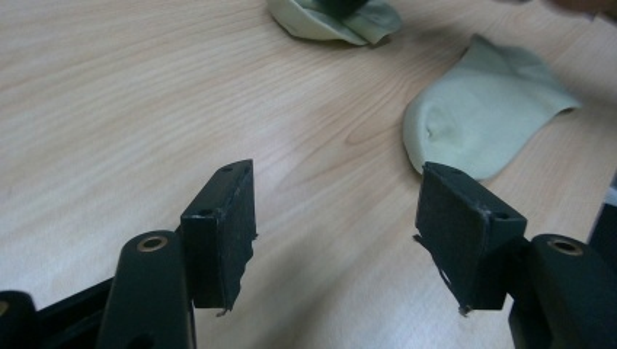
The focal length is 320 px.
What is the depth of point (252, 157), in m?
0.156
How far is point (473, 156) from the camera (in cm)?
18.5
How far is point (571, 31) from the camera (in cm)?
33.8
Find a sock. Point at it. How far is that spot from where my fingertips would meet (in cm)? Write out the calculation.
Where the fingertips would meet: at (335, 195), depth ≈ 11.4 cm
Sock: at (476, 114), depth ≈ 20.4 cm
Forward = object depth - fingertip depth = 20.4 - 11.4 = 9.0 cm
Right of the fingertips ≈ 9.9 cm
Down from the fingertips ≈ -4.7 cm
Straight-line distance = sqrt(forward^2 + right^2 + down^2) = sqrt(9.0^2 + 9.9^2 + (-4.7)^2) = 14.2 cm
